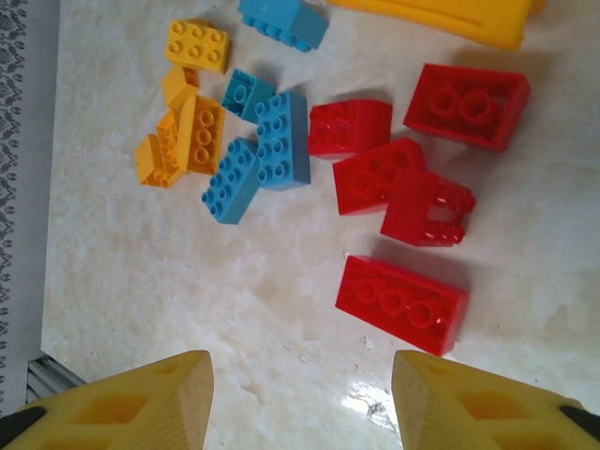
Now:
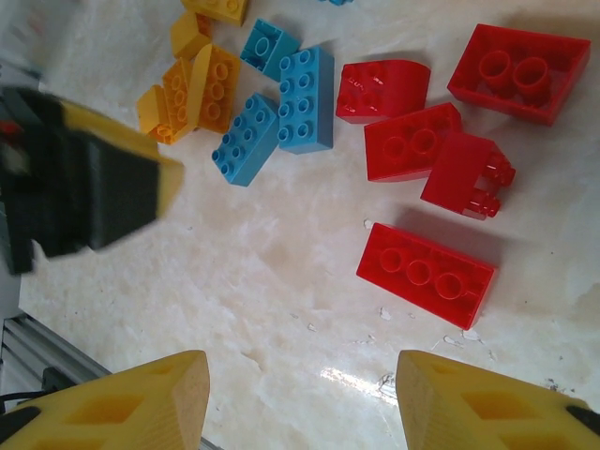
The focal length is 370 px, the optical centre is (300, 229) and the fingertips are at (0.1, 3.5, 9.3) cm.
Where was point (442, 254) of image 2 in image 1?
[411, 284]
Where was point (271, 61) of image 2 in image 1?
[248, 107]
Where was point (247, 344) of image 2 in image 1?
[246, 378]
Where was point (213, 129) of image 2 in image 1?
[203, 172]
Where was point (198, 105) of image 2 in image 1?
[186, 151]
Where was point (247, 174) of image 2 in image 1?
[234, 213]
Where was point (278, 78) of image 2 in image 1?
[256, 122]
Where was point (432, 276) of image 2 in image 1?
[404, 305]
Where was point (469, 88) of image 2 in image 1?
[423, 123]
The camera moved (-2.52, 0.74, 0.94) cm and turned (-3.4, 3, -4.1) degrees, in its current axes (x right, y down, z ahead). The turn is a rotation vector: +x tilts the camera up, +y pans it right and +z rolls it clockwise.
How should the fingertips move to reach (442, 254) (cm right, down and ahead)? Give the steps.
Match in image 1: (411, 284)
Lens distortion: small
Without the rotation = (411, 284) rotated by (3.4, -3, 4.1) degrees = (386, 268)
Parallax in x = 386 - 442 = -56 px
Pixels from centre = 386 - 300 = 86 px
Depth = (focal length · move right - pixels from centre · move ahead) / parallax = (370 · (-2.52) - 86 · 0.94) / (-56) = (-932.4 - 80.84) / (-56) = -1013.24 / (-56) = 18.1 cm
Right of the camera = (x - centre x) · depth / focal length = (442 - 300) · 18.1 / 370 = 6.9 cm
Down from the camera = (y - centre y) · depth / focal length = (254 - 229) · 18.1 / 370 = 1.2 cm
From the fingertips = (right, down, depth) - fingertips = (6.9, 1.2, 18.1) - (0.1, 3.5, 9.3) = (6.8, -2.3, 8.8) cm
Would closing now pinch that exact spot? no
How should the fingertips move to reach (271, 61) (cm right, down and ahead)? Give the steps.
Match in image 1: (248, 107)
Lens distortion: small
Without the rotation = (248, 107) rotated by (3.4, -3, 4.1) degrees = (237, 77)
Parallax in x = 237 - 271 = -34 px
Pixels from centre = 237 - 300 = -63 px
Depth = (focal length · move right - pixels from centre · move ahead) / parallax = (370 · (-2.52) - (-63) · 0.94) / (-34) = (-932.4 - (-59.22)) / (-34) = -873.18 / (-34) = 25.7 cm
Right of the camera = (x - centre x) · depth / focal length = (271 - 300) · 25.7 / 370 = -2.0 cm
Down from the camera = (y - centre y) · depth / focal length = (61 - 229) · 25.7 / 370 = -11.7 cm
From the fingertips = (right, down, depth) - fingertips = (-2.0, -11.7, 25.7) - (0.1, 3.5, 9.3) = (-2.1, -15.2, 16.4) cm
Would closing now pinch that exact spot? no
